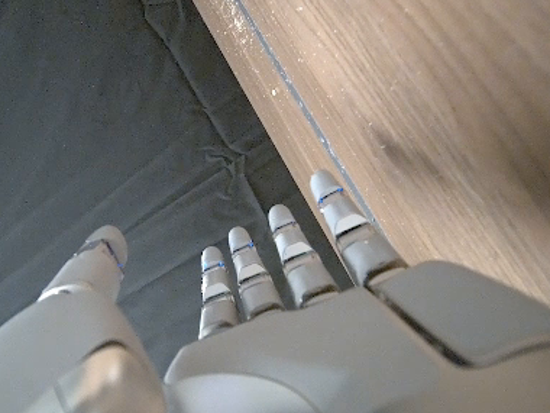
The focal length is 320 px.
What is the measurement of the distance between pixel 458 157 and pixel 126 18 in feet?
2.596

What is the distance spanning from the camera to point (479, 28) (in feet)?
0.374

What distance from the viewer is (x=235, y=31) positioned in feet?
1.421

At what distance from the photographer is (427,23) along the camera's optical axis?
131 mm

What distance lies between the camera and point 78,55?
70.3 cm

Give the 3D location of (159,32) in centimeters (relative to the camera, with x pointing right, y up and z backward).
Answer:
(-25.4, 34.7, -69.0)

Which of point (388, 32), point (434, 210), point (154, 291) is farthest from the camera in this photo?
point (154, 291)

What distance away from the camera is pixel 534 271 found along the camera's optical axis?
0.146 meters

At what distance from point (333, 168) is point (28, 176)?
687 mm

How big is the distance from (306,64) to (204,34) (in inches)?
19.88

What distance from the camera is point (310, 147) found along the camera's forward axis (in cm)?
37.0

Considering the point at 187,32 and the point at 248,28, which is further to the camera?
the point at 187,32

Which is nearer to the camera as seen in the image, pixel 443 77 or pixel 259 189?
pixel 443 77

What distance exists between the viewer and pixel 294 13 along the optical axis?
234 mm

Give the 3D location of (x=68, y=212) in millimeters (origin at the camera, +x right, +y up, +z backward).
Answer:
(-435, -9, -609)

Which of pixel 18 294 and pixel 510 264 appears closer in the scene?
pixel 510 264

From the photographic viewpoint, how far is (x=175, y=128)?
2.068 feet

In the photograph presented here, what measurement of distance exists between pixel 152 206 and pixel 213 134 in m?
0.174

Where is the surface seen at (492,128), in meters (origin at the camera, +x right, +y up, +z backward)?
(0.071, 0.024, -0.128)

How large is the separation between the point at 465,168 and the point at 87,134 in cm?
70.8

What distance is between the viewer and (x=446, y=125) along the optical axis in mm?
149

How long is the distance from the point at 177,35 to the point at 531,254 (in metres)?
0.713

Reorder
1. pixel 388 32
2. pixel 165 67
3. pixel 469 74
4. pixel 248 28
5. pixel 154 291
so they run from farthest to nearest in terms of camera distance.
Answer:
pixel 165 67 > pixel 154 291 > pixel 248 28 > pixel 388 32 > pixel 469 74
